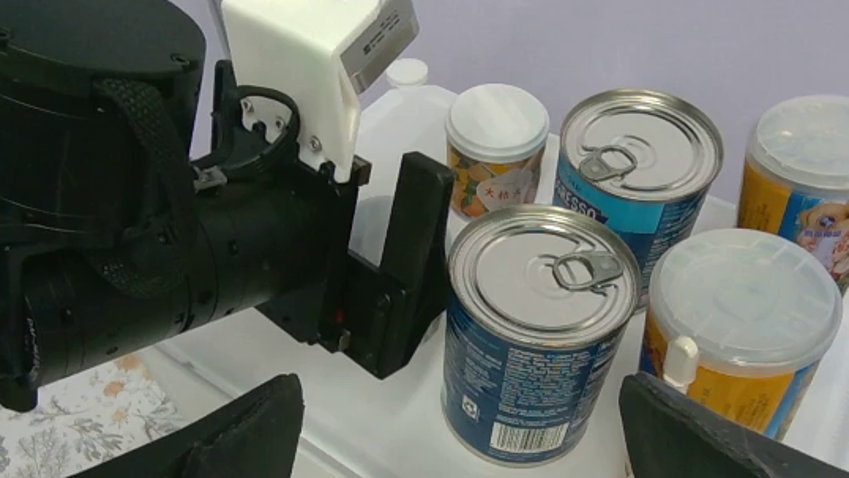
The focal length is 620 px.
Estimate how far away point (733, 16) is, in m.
0.488
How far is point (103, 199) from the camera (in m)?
0.162
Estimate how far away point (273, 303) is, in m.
0.278
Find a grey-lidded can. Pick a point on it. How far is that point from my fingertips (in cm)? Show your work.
Where the fingertips would meet: pixel (461, 382), depth ~ 14.9 cm
Grey-lidded can: pixel (545, 281), depth ~ 27.5 cm
Forward = object depth - fingertip depth = 27.5 - 14.9 = 12.6 cm
Right of the fingertips ~ 3.6 cm
Down from the fingertips ~ -2.9 cm
Distance = sqrt(forward**2 + right**2 + down**2) = sqrt(12.6**2 + 3.6**2 + (-2.9)**2) = 13.4 cm
